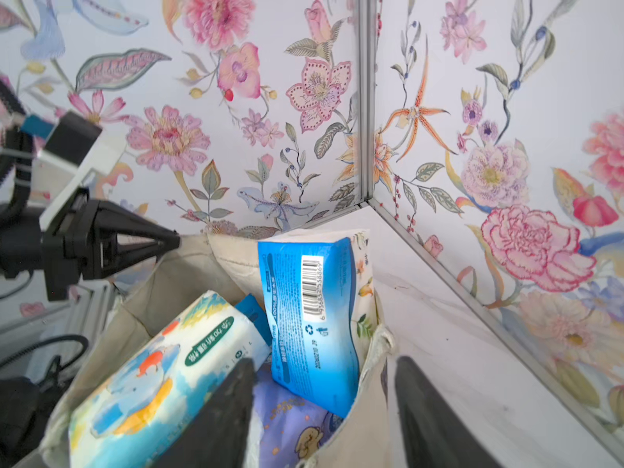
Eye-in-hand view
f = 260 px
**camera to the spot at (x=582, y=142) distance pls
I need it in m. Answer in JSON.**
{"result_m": 0.296}

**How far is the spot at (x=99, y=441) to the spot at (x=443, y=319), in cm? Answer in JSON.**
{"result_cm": 50.3}

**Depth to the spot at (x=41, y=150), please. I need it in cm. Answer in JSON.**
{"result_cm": 20.9}

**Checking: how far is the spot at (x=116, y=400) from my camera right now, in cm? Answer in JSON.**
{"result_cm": 20.8}

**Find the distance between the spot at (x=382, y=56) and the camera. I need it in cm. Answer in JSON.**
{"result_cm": 55.6}

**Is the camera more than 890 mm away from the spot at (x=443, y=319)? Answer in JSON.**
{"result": false}

